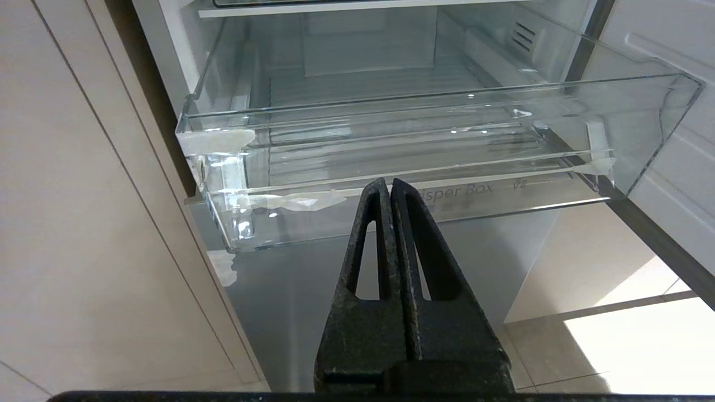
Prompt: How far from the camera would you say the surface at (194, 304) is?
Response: ~80.5 centimeters

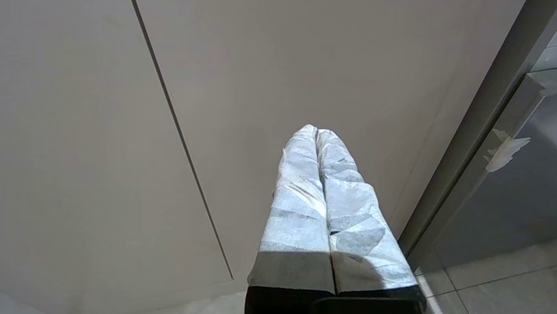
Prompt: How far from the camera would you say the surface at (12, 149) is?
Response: ~49.4 centimeters

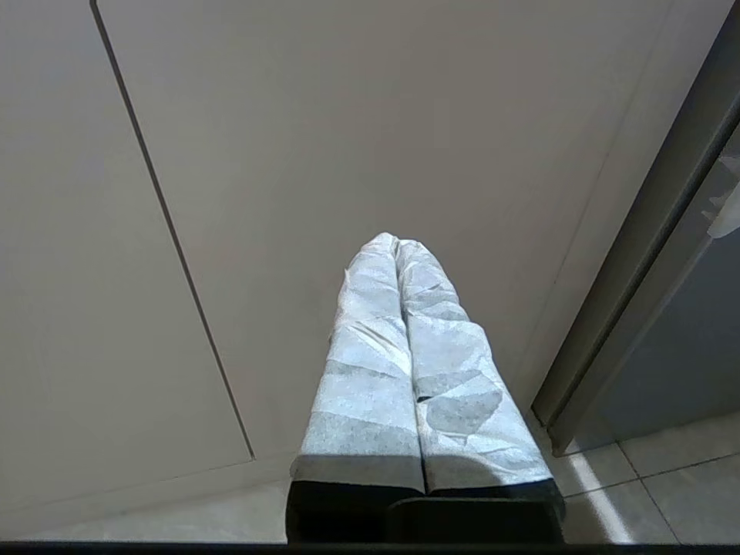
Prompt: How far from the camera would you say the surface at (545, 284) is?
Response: ~69.4 centimeters

